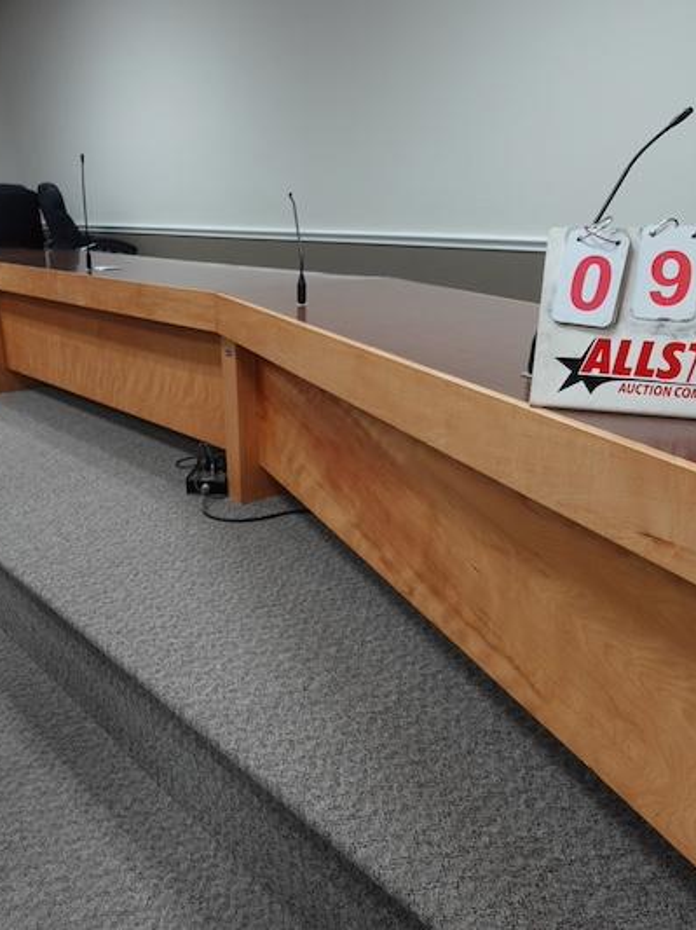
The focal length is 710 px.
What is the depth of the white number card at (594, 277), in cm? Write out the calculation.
Opposite edges: (601, 225), (582, 327)
Real size ≈ 10.7 cm
Size in pixels = √((601 − 582)² + (327 − 225)²) = 104 px
Distance from the camera = focal length × real size ÷ size in pixels = 710 × 10.7 ÷ 104 = 73.0 cm
